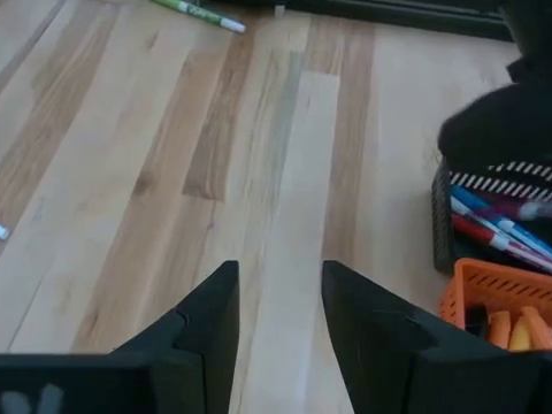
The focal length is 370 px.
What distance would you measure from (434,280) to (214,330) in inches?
11.48

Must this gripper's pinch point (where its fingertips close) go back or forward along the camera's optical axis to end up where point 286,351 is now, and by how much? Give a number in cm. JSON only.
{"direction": "forward", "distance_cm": 16.9}

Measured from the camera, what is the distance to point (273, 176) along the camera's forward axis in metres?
0.35

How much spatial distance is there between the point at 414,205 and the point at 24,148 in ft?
1.22

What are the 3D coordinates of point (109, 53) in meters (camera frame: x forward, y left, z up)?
(0.410, 0.189, 0.175)

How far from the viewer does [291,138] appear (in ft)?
1.23

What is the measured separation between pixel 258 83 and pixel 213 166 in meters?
0.12

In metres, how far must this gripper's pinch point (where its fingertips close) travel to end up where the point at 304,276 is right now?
0.20

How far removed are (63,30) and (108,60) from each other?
7.9cm

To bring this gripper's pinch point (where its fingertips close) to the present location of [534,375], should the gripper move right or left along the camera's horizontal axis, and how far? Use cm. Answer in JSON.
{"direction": "right", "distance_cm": 2.5}

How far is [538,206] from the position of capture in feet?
1.17

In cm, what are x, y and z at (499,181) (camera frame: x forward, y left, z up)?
(34.6, -19.7, 2.3)

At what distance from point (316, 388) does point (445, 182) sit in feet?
0.60

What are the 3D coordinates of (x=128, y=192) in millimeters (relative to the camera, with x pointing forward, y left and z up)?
(329, 134, 13)

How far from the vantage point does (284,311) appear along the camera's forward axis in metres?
0.29

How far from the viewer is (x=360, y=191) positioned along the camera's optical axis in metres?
0.35

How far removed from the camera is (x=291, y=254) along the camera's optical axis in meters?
0.32

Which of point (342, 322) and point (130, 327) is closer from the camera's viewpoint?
point (342, 322)

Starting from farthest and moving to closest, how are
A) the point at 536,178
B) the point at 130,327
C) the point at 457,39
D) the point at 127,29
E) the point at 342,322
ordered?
the point at 457,39 > the point at 127,29 > the point at 536,178 > the point at 130,327 > the point at 342,322

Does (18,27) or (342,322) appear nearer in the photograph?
(342,322)

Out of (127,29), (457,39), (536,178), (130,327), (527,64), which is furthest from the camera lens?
(457,39)

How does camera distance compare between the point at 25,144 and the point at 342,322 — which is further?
the point at 25,144

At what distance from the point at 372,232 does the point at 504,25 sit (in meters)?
0.33

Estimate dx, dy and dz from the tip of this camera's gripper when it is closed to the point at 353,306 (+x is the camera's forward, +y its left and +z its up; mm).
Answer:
(-28, -15, -2)

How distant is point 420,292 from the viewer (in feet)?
1.02

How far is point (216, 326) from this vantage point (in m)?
0.07

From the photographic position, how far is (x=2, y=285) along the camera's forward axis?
0.28m
